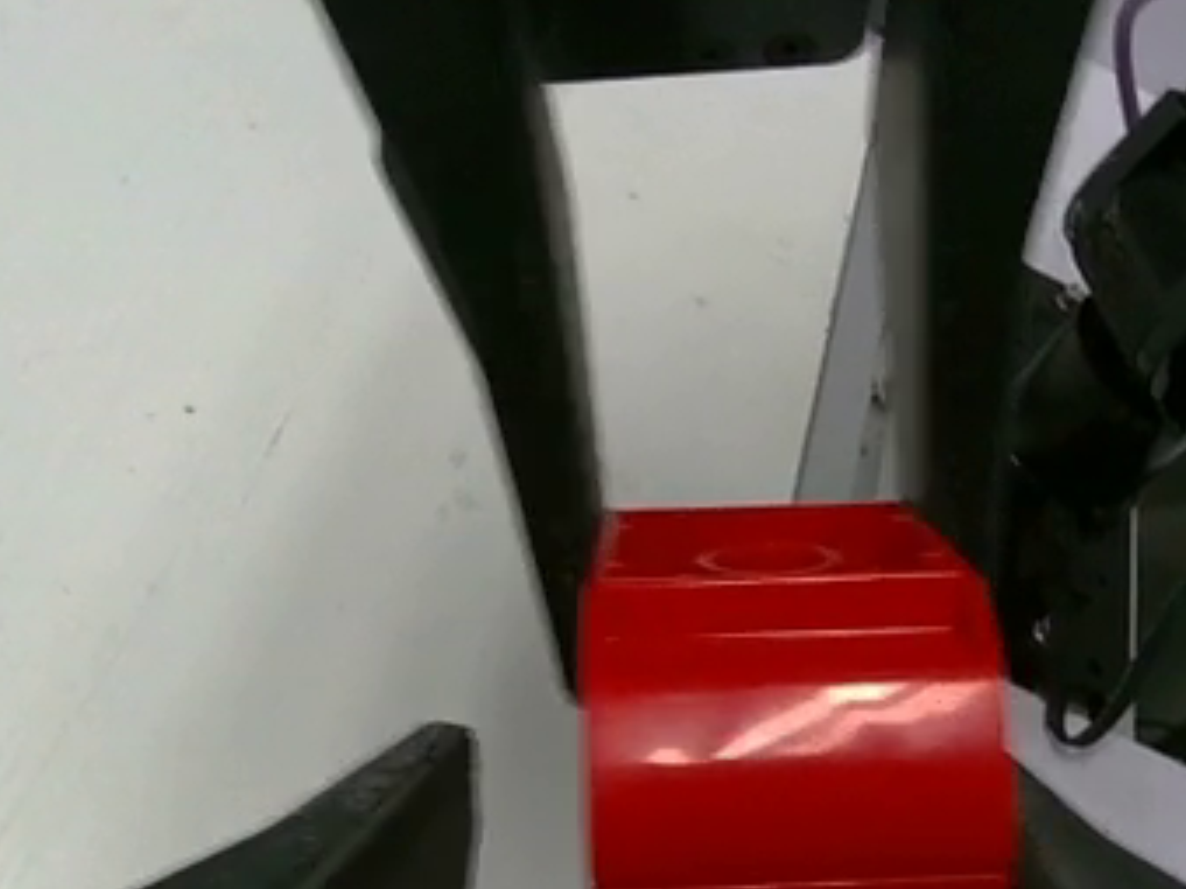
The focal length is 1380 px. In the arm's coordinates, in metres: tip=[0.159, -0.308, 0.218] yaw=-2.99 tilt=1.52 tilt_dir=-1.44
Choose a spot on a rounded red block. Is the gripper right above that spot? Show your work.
Rounded red block: pixel (792, 677)
Spot straight below the gripper: (697, 759)
Offset right in the image: about -0.008 m (measured parallel to the ground, though from here the point appears right of the landing spot)
Offset up in the image: about -0.016 m (measured parallel to the ground, though from here the point appears above the landing spot)
Image right, in the arm's axes = (cos(yaw), sin(yaw)) = (cos(-2.99), sin(-2.99)) = (-0.989, -0.151)
Image up, in the arm's axes = (-sin(yaw), cos(yaw)) = (0.151, -0.989)
Move = offset right * image right + offset up * image up = -0.008 * (-0.989, -0.151) + (-0.016) * (0.151, -0.989) = (0.005, 0.017) m
New position = tip + move = (0.159, -0.308) + (0.005, 0.017) = (0.164, -0.291) m
Length of the move = sqrt(0.005^2 + 0.017^2) = 0.018 m
Lined up (within 0.02 m)? 0.018 < 0.02, so yes
